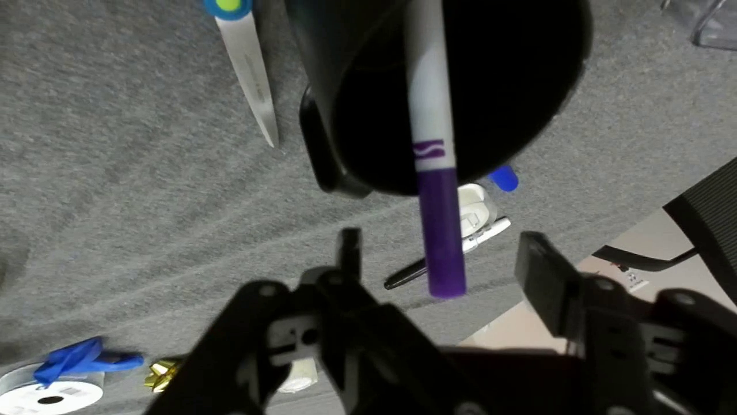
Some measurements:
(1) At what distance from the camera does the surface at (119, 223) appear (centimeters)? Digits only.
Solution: 27.7
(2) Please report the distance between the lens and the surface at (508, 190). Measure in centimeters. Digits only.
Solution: 35.3
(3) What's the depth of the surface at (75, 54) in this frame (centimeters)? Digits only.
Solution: 18.7
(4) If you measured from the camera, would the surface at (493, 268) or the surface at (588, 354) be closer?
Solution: surface at (588, 354)
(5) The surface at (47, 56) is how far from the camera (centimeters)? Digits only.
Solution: 18.5
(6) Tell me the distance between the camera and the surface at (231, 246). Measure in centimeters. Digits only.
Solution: 32.9
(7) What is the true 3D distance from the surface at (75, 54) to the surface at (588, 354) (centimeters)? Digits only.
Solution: 22.5
